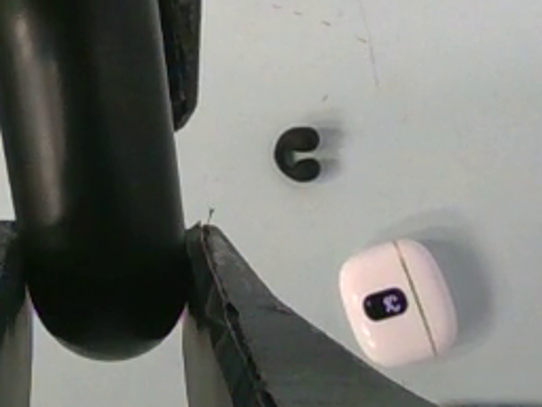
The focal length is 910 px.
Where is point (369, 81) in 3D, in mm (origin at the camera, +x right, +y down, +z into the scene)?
(47, -61, 462)

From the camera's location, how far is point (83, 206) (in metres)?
0.118

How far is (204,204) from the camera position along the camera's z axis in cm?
45.5

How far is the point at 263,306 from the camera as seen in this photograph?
109mm

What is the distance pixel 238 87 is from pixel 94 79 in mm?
353

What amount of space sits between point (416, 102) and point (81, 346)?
1.155 ft

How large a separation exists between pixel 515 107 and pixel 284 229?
12.4 centimetres

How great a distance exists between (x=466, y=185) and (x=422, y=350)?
3.30 inches

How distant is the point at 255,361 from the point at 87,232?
0.038m

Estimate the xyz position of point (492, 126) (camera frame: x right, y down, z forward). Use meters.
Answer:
(0.103, -0.038, 0.455)

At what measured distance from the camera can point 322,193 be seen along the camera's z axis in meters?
0.453

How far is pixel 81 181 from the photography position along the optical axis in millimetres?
117

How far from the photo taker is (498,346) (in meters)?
0.436

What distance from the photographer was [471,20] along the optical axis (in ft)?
1.529

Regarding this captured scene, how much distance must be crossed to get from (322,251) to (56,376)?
0.143 meters

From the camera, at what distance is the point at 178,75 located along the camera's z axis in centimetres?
14.6

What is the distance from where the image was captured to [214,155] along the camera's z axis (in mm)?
459

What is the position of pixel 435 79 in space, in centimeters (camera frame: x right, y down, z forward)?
(7.8, -6.1, 46.1)
